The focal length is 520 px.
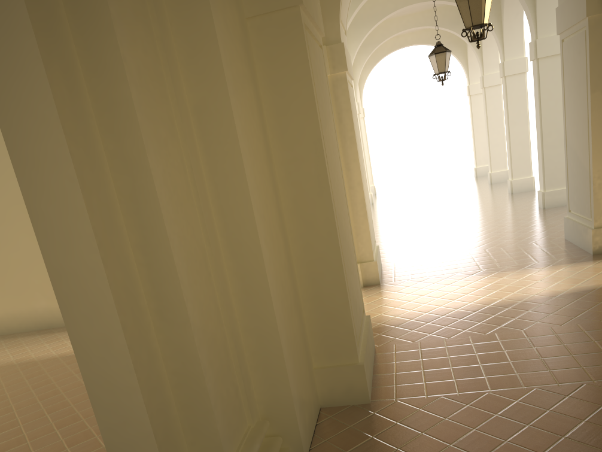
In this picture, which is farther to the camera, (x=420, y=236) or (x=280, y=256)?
(x=420, y=236)

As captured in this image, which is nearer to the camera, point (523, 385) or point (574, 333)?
point (523, 385)

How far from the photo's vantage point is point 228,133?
3.80 metres

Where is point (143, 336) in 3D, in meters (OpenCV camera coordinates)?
(-0.97, 0.67, 3.15)

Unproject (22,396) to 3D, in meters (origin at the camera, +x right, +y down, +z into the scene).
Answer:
(-3.84, 2.33, 6.94)

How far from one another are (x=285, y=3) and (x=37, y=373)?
6.50 meters

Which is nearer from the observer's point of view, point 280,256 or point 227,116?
point 227,116

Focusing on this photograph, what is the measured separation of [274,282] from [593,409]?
2.84 m

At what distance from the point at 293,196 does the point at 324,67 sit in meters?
1.65

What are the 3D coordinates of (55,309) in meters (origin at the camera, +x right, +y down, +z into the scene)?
(-5.02, 1.69, 10.57)

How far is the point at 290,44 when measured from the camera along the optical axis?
15.2 feet

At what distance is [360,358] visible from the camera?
505 cm

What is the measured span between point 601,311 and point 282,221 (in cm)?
418

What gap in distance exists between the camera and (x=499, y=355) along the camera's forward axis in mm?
5512

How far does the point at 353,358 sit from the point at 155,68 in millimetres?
3039

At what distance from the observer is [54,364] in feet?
26.6

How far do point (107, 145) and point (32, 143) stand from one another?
1.37 feet

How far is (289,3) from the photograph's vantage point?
454cm

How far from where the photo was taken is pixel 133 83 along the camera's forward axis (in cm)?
314

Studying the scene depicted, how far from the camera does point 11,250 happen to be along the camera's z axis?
34.5 feet

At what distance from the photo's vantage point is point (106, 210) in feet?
9.99

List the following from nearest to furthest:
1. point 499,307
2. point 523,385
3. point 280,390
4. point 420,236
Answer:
point 280,390
point 523,385
point 499,307
point 420,236

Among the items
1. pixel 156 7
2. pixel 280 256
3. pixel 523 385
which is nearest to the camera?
pixel 156 7
